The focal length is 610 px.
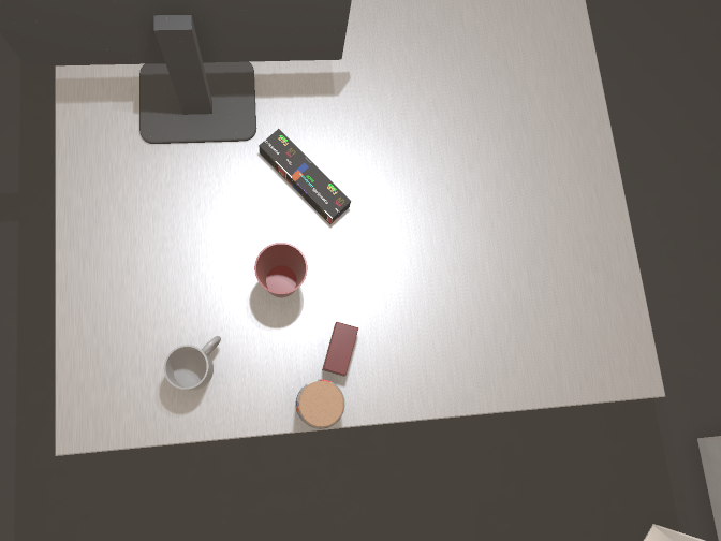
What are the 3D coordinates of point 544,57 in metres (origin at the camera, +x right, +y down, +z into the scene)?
(0.376, -0.437, 1.280)

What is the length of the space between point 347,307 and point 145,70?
60.0 centimetres

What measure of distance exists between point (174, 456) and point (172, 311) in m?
0.942

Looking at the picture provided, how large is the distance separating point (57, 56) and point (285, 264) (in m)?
0.512

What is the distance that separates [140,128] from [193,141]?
0.104 metres

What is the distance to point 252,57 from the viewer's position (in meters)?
1.028

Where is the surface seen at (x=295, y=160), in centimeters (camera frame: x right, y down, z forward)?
(-12.1, -20.3, 112.6)

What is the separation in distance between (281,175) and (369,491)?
3.771ft

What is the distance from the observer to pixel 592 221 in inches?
47.77

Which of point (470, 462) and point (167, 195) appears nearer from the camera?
point (167, 195)

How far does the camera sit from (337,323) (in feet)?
3.514

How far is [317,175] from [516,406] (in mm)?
553

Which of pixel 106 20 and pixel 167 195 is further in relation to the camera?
pixel 167 195

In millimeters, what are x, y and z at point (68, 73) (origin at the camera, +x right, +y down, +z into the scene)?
(-564, -380, 1149)

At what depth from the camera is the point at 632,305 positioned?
118.6 centimetres

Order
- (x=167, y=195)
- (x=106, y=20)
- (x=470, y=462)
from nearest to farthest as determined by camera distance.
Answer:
1. (x=106, y=20)
2. (x=167, y=195)
3. (x=470, y=462)

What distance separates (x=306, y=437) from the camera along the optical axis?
1.905 meters

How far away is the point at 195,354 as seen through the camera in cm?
106.3

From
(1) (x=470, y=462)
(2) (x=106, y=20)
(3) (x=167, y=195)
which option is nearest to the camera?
(2) (x=106, y=20)

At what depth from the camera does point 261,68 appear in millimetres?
1199

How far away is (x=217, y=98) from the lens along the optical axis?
1.164 m

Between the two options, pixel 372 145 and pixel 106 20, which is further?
pixel 372 145

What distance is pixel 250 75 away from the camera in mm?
1182
